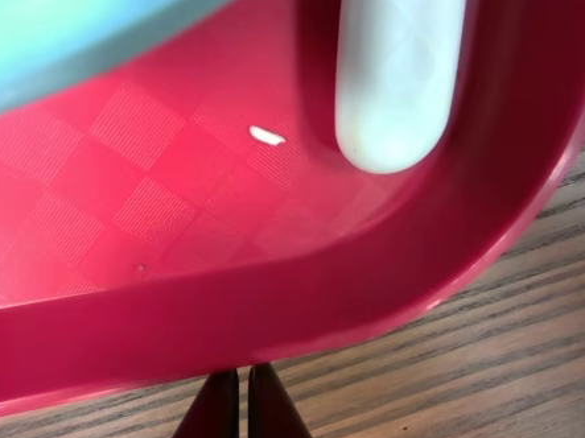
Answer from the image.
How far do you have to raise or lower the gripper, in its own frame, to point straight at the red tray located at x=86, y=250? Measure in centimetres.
Up by 2.9 cm.
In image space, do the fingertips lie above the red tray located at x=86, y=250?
No.
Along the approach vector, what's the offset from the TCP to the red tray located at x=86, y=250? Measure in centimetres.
~0.7 cm.
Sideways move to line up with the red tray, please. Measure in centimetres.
Left by 3.3 cm.
